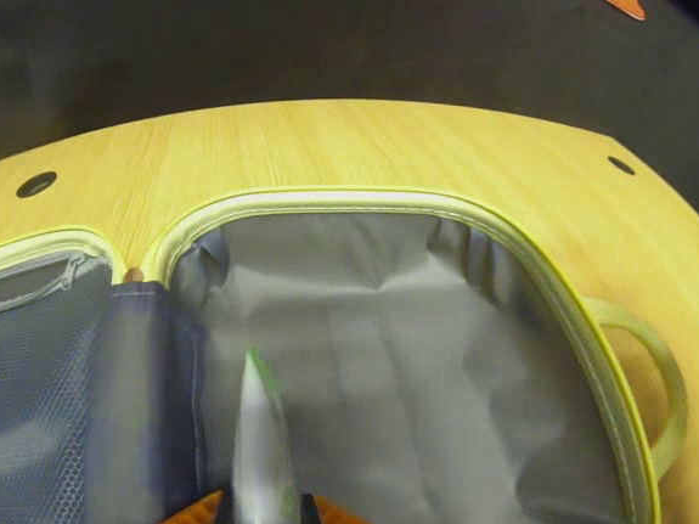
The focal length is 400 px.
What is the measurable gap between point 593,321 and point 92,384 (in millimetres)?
235

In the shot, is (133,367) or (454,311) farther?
(454,311)

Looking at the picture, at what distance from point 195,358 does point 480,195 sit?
0.323 meters

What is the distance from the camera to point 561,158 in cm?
49.2

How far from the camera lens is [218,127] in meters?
0.455

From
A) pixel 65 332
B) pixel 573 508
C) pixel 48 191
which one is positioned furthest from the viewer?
pixel 48 191

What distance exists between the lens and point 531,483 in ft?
0.504

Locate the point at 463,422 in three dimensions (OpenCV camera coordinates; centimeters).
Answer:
(6.5, 9.2, 18.6)

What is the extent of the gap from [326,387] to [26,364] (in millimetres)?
181

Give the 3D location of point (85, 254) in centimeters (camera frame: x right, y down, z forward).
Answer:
(-16.1, -1.3, 20.2)

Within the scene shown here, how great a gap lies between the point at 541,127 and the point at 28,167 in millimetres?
792

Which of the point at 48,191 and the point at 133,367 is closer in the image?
the point at 133,367

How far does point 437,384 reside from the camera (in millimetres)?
203

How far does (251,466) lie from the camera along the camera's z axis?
0.401 ft

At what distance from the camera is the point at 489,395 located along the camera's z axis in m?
0.196

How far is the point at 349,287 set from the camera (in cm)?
25.5

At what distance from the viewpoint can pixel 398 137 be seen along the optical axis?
0.459 m

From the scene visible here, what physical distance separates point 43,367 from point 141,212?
0.204 metres

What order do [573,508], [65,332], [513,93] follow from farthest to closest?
[513,93]
[65,332]
[573,508]

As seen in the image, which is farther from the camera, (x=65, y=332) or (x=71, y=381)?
(x=65, y=332)

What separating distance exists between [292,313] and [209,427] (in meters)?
0.095

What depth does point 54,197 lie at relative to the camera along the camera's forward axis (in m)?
0.342

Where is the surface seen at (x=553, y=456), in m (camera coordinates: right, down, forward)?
(0.111, 0.101, 0.156)
